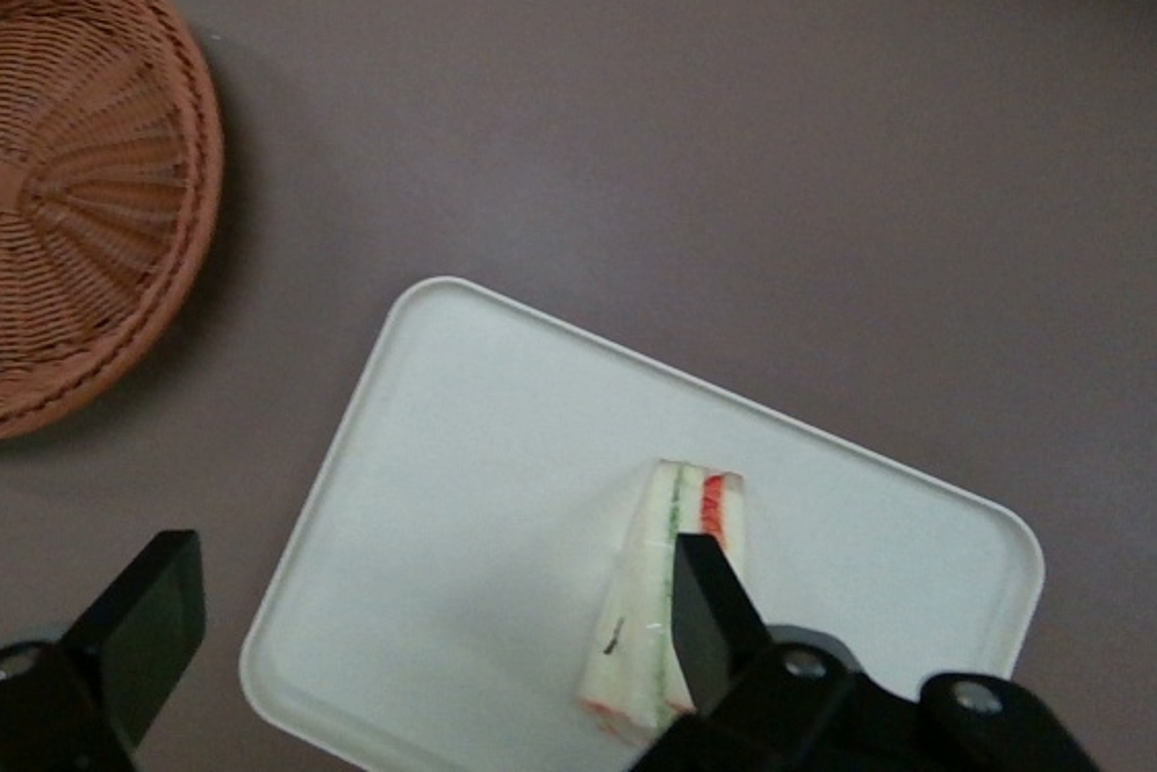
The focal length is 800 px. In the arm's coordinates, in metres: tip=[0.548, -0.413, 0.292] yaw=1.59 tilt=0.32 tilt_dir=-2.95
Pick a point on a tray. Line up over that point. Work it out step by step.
Tray: pixel (418, 643)
Where the gripper would land: (511, 458)
Error right in the picture ~ -0.052 m
Error up in the picture ~ -0.101 m
Picture right, in the arm's axes = (cos(yaw), sin(yaw)) = (cos(1.59), sin(1.59)) = (-0.019, 1.000)
Picture up, in the arm's axes = (-sin(yaw), cos(yaw)) = (-1.000, -0.019)
Move = error right * picture right + error up * picture up = -0.052 * (-0.019, 1.000) + (-0.101) * (-1.000, -0.019) = (0.102, -0.050) m
Goal = tip + move = (0.548, -0.413) + (0.102, -0.050) = (0.650, -0.463) m
Distance to move = sqrt(0.102**2 + (-0.050)**2) = 0.114 m
Lined up before the move (within 0.02 m)? 0.114 >= 0.02, so no
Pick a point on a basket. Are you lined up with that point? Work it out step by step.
Basket: pixel (33, 145)
Where the gripper would land: (511, 458)
Error right in the picture ~ -0.282 m
Error up in the picture ~ 0.186 m
Picture right, in the arm's axes = (cos(yaw), sin(yaw)) = (cos(1.59), sin(1.59)) = (-0.019, 1.000)
Picture up, in the arm's axes = (-sin(yaw), cos(yaw)) = (-1.000, -0.019)
Move = error right * picture right + error up * picture up = -0.282 * (-0.019, 1.000) + 0.186 * (-1.000, -0.019) = (-0.181, -0.286) m
Goal = tip + move = (0.548, -0.413) + (-0.181, -0.286) = (0.367, -0.699) m
Distance to move = sqrt((-0.181)**2 + (-0.286)**2) = 0.338 m
Lined up (within 0.02 m)? 0.338 >= 0.02, so no
